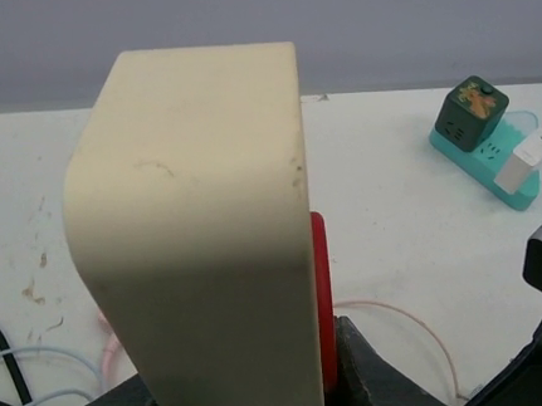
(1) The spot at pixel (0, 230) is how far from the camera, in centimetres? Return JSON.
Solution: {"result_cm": 45.7}
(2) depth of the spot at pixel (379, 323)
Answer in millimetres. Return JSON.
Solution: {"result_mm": 445}
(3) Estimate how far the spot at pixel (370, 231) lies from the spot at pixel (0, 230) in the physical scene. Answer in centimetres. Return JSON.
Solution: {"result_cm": 35.5}
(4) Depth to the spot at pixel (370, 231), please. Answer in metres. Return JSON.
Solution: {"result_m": 0.516}
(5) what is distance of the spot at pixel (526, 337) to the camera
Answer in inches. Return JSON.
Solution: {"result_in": 17.9}
